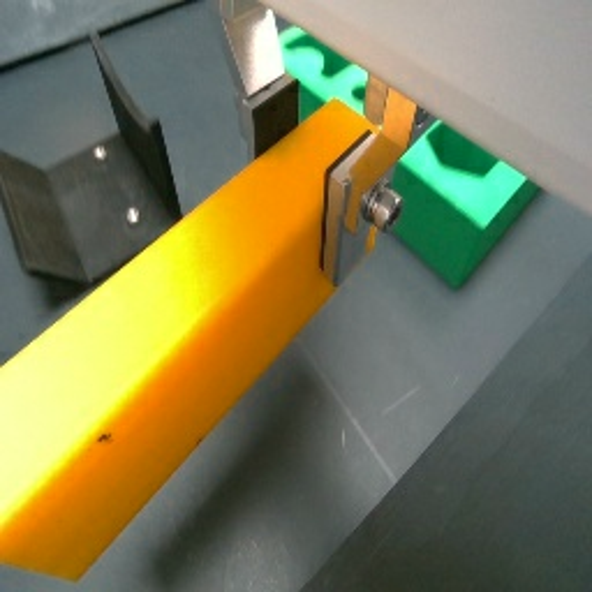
Distance of the spot at (82,28) from the lens, in mm? Leave out the unit.
426

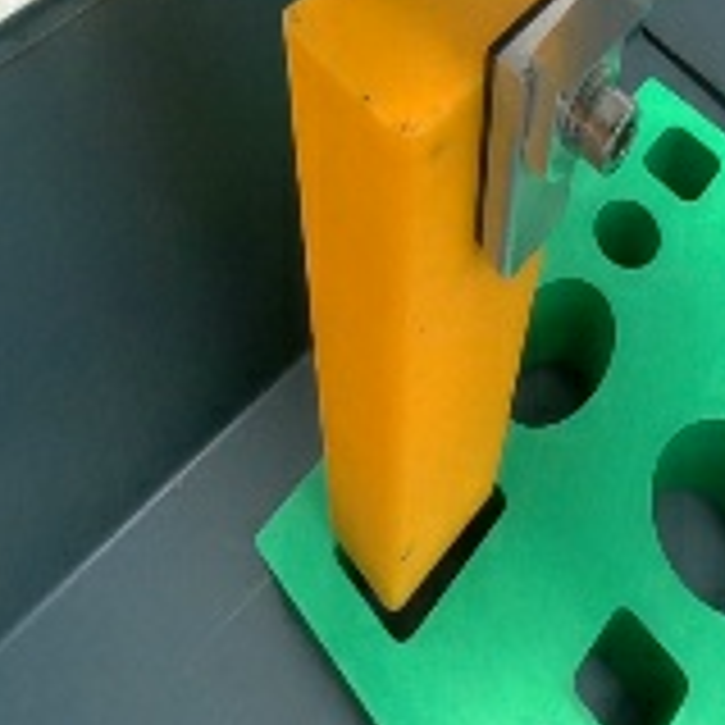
Distance of the spot at (29,590) from the lens, in mm? Leave out the unit.
290

